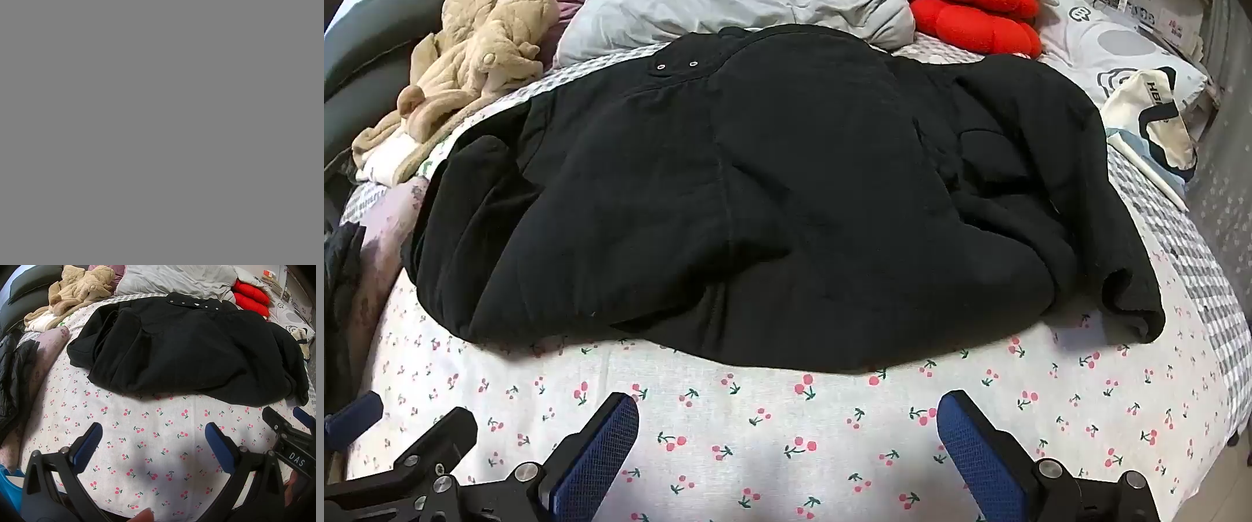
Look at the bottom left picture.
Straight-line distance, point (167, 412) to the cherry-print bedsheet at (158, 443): five centimetres.
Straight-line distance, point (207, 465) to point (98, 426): seventeen centimetres.
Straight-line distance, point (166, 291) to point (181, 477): seventy-five centimetres.
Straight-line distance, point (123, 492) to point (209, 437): fifteen centimetres.
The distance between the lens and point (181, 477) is fourteen centimetres.
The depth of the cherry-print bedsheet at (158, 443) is seventeen centimetres.
